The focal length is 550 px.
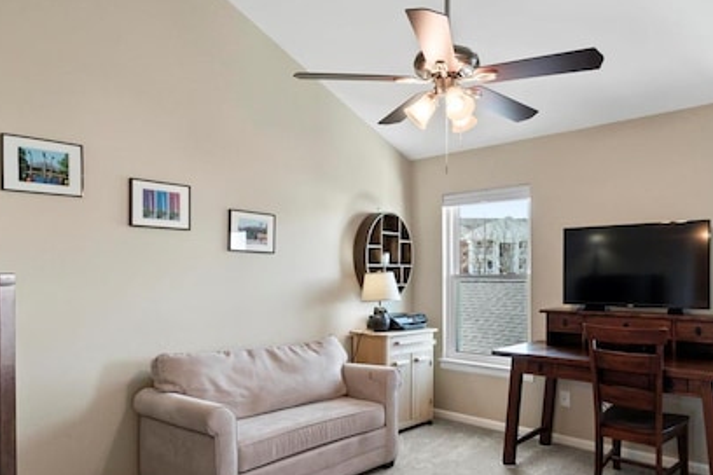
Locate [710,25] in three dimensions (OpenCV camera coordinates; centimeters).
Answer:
(187, -113, 273)

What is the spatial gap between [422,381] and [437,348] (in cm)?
42

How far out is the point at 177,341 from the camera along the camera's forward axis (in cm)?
357

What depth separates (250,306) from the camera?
3941mm

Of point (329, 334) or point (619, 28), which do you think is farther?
point (329, 334)

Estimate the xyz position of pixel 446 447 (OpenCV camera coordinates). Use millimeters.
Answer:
(677, 1568, 3981)

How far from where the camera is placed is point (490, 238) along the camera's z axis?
4.69 metres

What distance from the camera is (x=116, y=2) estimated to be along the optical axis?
3359 mm

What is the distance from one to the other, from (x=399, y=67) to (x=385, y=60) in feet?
0.35

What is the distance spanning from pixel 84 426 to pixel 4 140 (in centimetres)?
156

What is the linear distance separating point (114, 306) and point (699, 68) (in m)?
3.69

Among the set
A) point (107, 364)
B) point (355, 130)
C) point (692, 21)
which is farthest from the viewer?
point (355, 130)

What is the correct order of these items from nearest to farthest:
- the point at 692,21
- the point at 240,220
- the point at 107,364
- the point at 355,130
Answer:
the point at 692,21 < the point at 107,364 < the point at 240,220 < the point at 355,130

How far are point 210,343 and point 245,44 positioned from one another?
80.4 inches

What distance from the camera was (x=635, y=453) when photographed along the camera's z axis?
358 centimetres

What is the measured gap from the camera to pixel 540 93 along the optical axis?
3679 millimetres

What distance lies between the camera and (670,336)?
3240mm

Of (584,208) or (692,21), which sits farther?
(584,208)

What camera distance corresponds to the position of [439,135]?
15.2 feet

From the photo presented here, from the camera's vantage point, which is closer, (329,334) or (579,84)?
(579,84)

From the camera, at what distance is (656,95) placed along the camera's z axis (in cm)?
341

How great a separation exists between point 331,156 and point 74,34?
1884 millimetres

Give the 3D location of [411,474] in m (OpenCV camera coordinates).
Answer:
(0.36, 1.53, 3.48)
